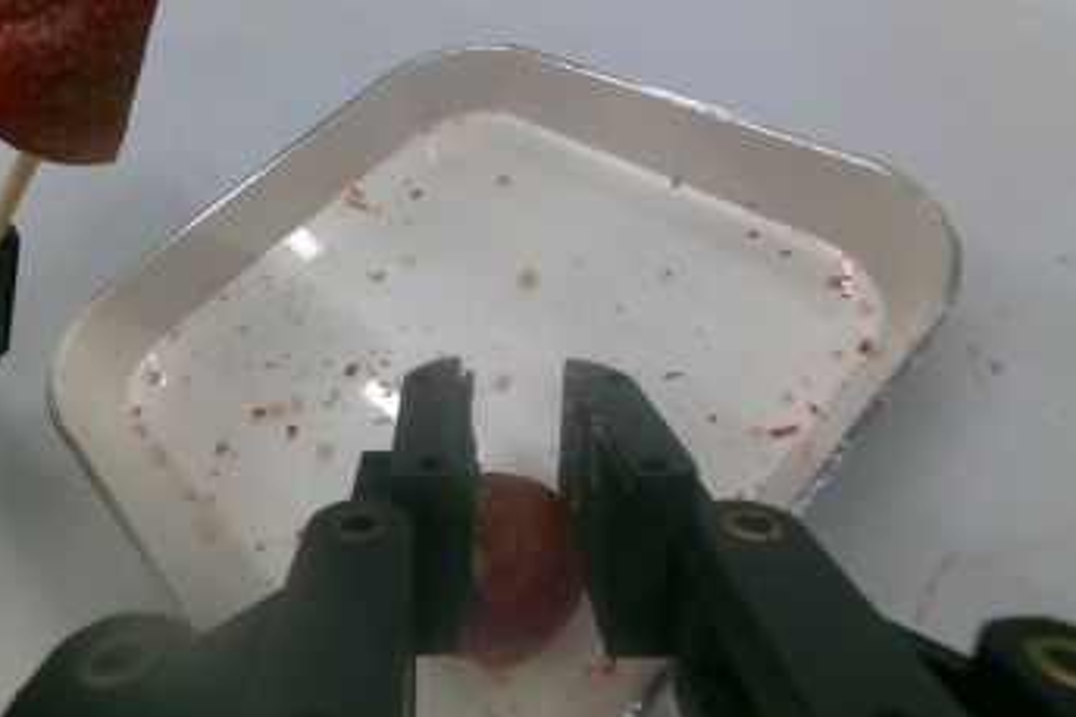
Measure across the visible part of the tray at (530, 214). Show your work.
Actual size ≈ 18.3 cm
Edges: (52, 394), (937, 213)
Apparent size = sqrt((937 - 52)^2 + (394 - 213)^2) = 903 px
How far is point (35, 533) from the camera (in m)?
0.153
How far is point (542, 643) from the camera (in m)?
0.090
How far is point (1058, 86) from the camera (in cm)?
15.5
